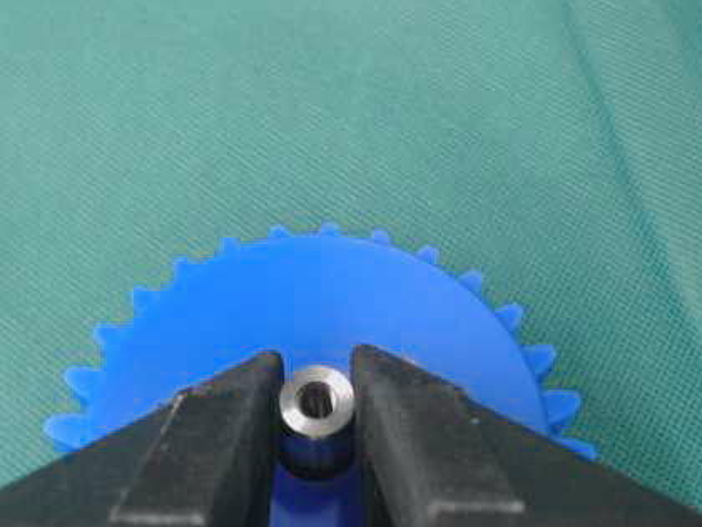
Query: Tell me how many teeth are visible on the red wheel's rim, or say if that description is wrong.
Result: The toothed wheel is blue, not red.
Query: What depth would a depth sensor at the camera report for the surface at (22, 153)? A rough figure will do.
Result: around 23 cm
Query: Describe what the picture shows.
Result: Two dark gripper fingers sit on either side of a small metal cylinder with a hole in its top, in front of a blue toothed wheel on a green textured surface.
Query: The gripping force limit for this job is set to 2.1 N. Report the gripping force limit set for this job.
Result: 2.1 N
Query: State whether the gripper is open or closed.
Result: Partly open, with a narrow gap
Query: What distance separates the shaft at pixel (318, 402) from the gear at pixel (321, 320)? A rough figure will do.
Result: around 2 cm
